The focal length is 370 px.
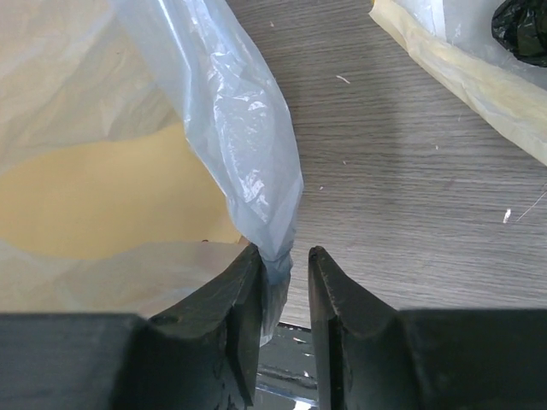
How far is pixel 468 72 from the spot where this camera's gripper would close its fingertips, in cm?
11.7

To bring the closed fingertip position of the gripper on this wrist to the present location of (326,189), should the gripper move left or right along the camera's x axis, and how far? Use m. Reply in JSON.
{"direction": "right", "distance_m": 0.031}

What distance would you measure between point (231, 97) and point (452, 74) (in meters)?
0.100

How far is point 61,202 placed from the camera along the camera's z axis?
11.21 inches

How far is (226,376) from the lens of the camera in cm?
7.4

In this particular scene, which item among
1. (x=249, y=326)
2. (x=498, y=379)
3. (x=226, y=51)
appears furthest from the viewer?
(x=226, y=51)

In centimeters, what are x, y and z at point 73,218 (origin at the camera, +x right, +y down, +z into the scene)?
(-14.8, 1.0, 28.2)

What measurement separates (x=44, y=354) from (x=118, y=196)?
26.2cm

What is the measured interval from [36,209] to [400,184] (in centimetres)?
26.5

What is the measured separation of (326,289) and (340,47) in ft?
0.588

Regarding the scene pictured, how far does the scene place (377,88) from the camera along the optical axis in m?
0.221

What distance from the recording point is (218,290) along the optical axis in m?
0.096

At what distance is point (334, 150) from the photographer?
0.792 feet

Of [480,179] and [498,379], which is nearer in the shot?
[498,379]

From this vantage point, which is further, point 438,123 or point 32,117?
point 32,117

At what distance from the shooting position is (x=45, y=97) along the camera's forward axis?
0.895 feet

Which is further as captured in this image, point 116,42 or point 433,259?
point 116,42

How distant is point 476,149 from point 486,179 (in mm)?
18

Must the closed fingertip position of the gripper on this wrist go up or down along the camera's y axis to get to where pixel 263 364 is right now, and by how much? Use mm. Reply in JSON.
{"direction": "down", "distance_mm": 112}

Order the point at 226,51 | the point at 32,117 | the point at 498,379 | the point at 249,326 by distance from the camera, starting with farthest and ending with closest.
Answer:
1. the point at 32,117
2. the point at 226,51
3. the point at 249,326
4. the point at 498,379

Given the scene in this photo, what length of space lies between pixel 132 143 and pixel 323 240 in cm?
15.5

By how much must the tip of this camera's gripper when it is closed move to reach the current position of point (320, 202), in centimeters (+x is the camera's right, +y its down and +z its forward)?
(2.7, -2.2, 10.4)

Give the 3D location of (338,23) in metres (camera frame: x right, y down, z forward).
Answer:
(0.040, -0.111, 0.225)

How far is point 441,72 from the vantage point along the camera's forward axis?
16.5cm

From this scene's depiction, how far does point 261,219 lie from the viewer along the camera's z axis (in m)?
0.131

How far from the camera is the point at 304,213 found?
0.856 ft

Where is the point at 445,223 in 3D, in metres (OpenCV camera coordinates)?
(0.104, 0.011, 0.217)
